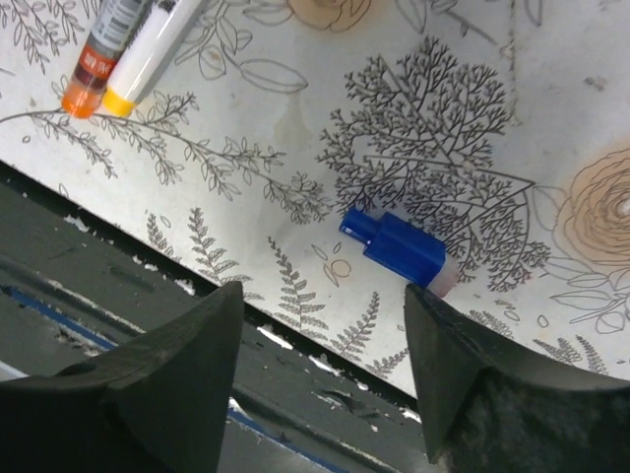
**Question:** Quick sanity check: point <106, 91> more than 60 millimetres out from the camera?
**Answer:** yes

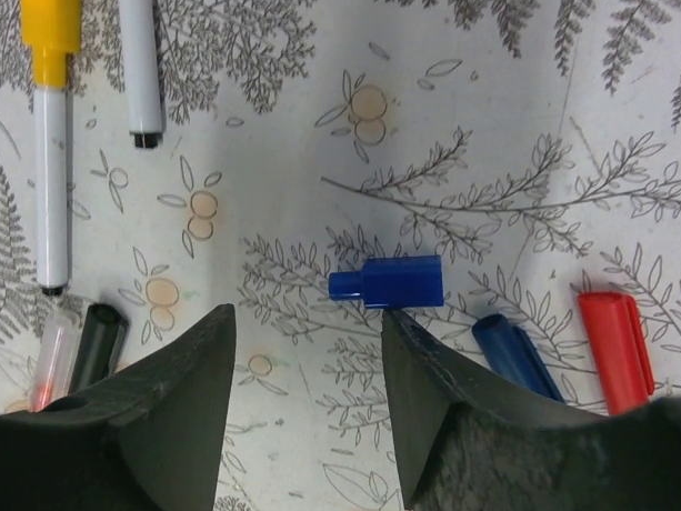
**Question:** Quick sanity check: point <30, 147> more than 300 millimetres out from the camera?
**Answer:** no

